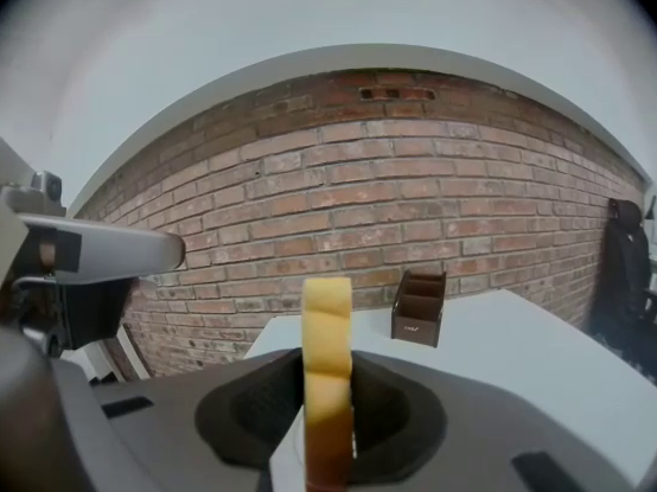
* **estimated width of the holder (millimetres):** 103
